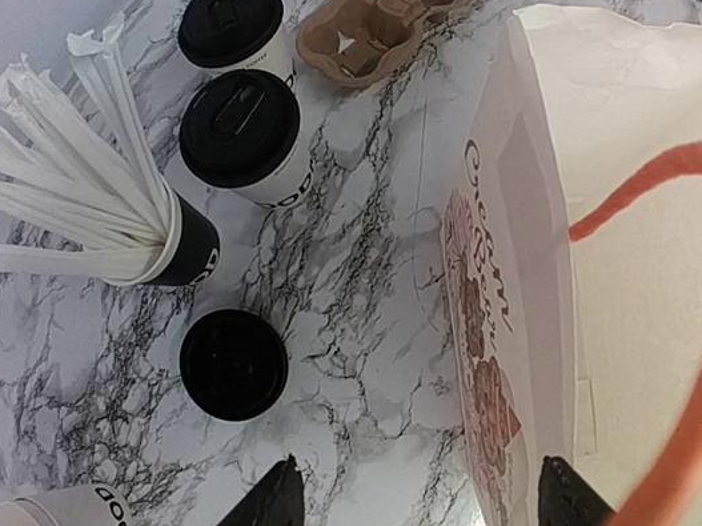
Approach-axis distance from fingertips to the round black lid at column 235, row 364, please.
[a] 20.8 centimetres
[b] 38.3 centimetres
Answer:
a
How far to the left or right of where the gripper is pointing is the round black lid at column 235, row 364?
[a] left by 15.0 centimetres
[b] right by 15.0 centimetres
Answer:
a
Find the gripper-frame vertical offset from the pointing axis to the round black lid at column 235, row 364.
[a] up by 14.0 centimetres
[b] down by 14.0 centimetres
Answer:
b
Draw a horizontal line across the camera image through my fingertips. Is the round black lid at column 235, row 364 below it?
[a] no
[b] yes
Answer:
a
